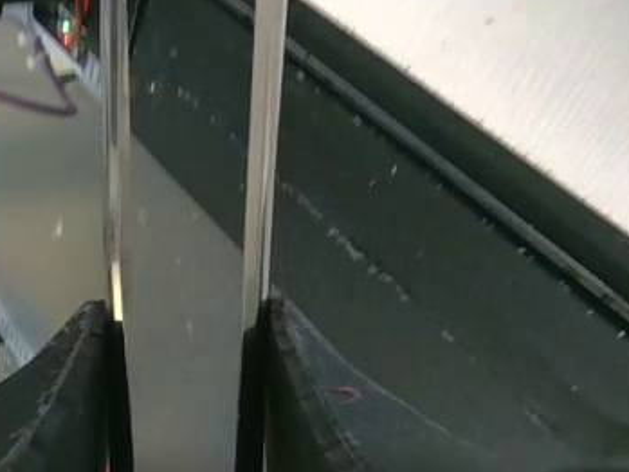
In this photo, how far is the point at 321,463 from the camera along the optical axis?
78 millimetres

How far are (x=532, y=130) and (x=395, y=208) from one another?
0.085 m

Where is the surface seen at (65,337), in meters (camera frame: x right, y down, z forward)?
(-0.038, 0.016, 0.116)

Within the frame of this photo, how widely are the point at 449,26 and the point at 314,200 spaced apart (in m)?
0.128

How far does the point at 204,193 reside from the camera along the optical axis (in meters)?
0.506

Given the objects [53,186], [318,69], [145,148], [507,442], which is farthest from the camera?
[53,186]

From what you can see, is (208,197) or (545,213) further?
(208,197)

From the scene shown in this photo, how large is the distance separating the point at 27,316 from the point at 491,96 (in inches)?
22.34

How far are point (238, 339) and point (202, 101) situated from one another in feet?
0.522

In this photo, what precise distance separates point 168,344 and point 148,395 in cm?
6.7

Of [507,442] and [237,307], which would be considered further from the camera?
[237,307]

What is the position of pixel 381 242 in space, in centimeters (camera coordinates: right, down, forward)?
(3.3, 0.3, 41.6)

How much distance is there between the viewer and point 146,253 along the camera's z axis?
574 millimetres

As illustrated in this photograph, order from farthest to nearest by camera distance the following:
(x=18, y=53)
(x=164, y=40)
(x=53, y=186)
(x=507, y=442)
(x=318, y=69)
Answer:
1. (x=53, y=186)
2. (x=18, y=53)
3. (x=164, y=40)
4. (x=318, y=69)
5. (x=507, y=442)

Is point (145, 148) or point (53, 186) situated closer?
point (145, 148)

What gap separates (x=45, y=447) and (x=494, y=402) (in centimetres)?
33.8

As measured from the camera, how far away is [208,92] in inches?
18.93

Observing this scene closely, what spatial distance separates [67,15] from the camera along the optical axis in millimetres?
553

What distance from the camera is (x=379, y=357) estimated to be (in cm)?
43.5

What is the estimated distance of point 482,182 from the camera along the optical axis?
1.209ft

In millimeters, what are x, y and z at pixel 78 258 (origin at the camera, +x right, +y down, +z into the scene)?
(-206, 20, 656)

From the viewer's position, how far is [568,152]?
334mm

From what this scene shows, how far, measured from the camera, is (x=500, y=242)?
0.370 metres
